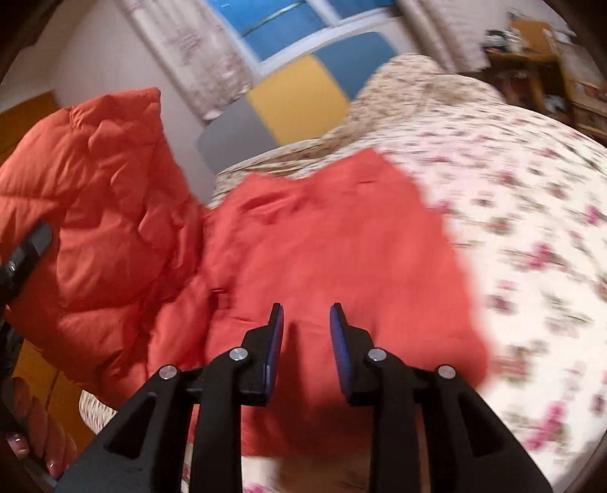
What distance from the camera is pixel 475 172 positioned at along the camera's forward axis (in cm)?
19.8

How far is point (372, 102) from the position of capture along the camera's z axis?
0.822 meters

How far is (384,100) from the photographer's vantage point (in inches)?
31.95

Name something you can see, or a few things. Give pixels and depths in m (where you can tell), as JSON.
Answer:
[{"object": "orange puffer jacket", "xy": [326, 265]}, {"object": "floral bedspread", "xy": [531, 227]}, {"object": "headboard", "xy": [299, 98], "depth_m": 0.878}]

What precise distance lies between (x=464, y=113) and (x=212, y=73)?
1199 mm

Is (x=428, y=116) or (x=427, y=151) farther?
(x=428, y=116)

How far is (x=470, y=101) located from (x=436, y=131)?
0.464 m

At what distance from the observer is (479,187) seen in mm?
181

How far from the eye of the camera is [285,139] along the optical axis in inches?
38.02

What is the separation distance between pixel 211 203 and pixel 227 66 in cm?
76.4

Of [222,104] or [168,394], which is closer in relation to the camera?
[168,394]

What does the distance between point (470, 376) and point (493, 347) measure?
3.6 centimetres

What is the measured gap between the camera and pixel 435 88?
0.649 metres

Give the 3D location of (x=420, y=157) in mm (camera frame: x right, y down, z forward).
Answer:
(166, -136, 280)

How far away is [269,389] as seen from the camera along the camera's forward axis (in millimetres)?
65

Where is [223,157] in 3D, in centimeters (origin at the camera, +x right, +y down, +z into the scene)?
(-40.6, -48.6, 105.1)

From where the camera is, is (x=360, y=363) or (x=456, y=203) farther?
(x=456, y=203)

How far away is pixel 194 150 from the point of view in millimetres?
1311
